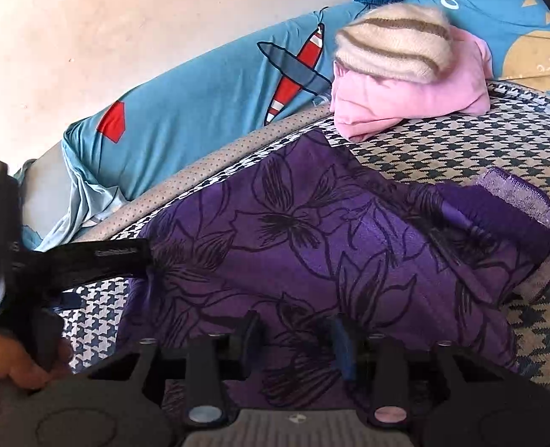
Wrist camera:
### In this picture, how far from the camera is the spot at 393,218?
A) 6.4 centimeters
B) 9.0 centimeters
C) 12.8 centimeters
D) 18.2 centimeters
D

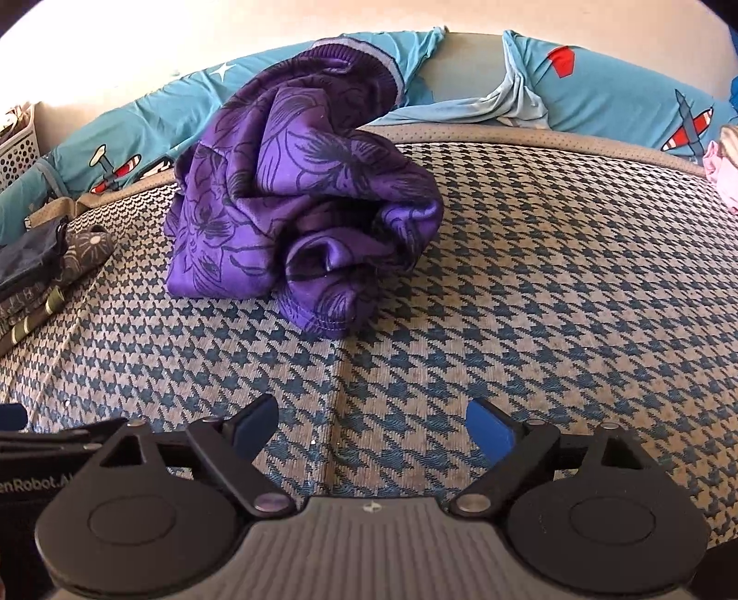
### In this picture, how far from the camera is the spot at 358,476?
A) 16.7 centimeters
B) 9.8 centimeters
A

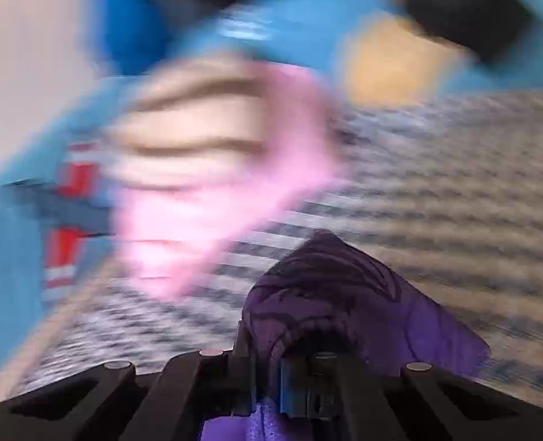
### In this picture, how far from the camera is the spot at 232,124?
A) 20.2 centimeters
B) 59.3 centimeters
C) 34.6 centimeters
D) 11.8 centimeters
C

